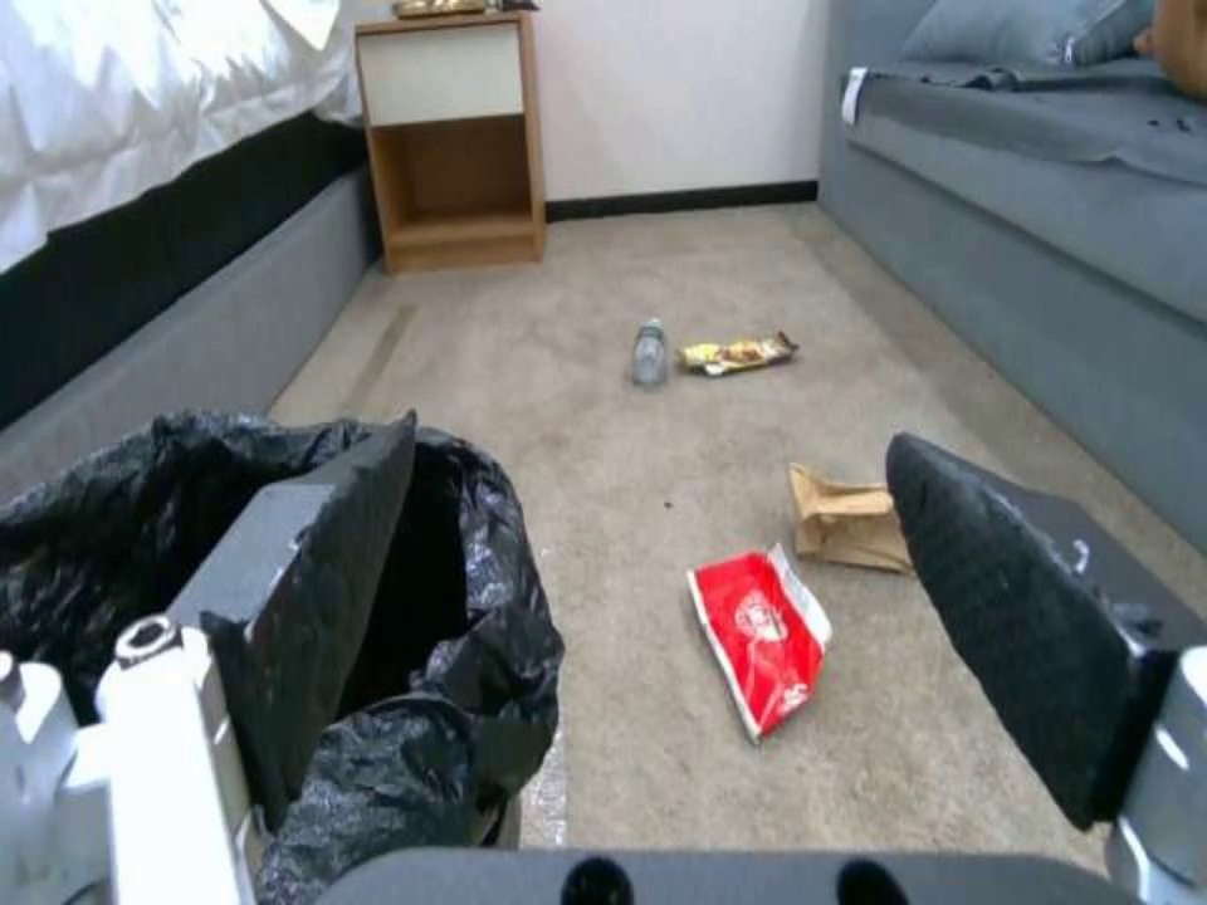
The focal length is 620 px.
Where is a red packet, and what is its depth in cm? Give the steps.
Position in the image: (765, 624)
Edge pixels: (718, 659), (823, 614)
Size in the image = sqrt((823 - 718)^2 + (659 - 614)^2) = 114 px
Actual size ≈ 10.3 cm
Depth = focal length * actual size / size in the image = 620 * 10.3 / 114 = 56.0 cm
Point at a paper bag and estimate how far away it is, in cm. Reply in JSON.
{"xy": [849, 519], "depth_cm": 66.3}
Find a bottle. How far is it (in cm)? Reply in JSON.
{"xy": [651, 337], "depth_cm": 104.4}
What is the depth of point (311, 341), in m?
1.225
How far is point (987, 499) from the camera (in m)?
0.103
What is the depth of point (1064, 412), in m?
0.853
